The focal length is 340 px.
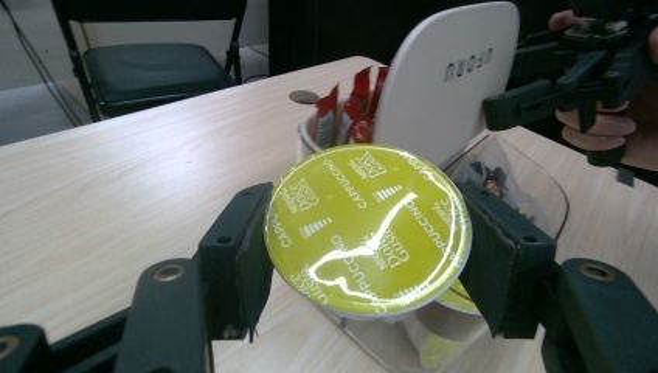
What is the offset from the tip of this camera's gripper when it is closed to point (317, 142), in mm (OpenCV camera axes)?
(-16, -33, 83)

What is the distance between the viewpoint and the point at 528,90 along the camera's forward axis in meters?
0.213

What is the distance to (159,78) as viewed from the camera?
101.4cm

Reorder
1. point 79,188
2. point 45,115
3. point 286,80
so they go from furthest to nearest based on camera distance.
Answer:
point 45,115 → point 286,80 → point 79,188

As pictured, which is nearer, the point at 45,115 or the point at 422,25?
the point at 422,25

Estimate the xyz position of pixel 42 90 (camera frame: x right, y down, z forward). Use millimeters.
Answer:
(-1228, -411, 1432)

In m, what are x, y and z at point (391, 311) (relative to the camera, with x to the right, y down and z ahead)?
(0.013, 0.025, 0.068)

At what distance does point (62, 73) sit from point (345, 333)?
5.739 feet

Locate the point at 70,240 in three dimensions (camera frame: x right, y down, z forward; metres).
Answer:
(-0.217, 0.045, 0.280)

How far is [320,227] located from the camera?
0.264ft

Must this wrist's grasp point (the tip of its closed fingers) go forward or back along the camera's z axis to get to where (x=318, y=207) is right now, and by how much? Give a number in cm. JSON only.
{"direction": "back", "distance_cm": 3.0}

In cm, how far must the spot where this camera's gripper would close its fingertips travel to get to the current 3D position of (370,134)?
7.2

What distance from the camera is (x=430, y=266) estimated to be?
72mm

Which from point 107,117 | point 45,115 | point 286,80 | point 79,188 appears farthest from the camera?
point 45,115

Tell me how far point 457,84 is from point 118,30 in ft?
5.523

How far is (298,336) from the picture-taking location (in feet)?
0.809

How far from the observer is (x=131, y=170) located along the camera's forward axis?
35.4 centimetres

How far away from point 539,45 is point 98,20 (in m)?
0.956

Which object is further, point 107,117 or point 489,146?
point 107,117

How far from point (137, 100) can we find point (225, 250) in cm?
104.1

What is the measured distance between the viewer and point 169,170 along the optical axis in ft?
1.191

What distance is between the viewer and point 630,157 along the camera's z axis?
0.266m

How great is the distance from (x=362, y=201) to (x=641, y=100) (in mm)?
281

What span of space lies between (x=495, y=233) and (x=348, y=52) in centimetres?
142.2

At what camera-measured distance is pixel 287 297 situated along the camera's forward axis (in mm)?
269

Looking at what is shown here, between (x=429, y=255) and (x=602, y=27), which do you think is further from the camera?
(x=602, y=27)

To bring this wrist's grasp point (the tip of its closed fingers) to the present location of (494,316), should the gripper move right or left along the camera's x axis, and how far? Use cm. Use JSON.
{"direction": "right", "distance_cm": 2.7}
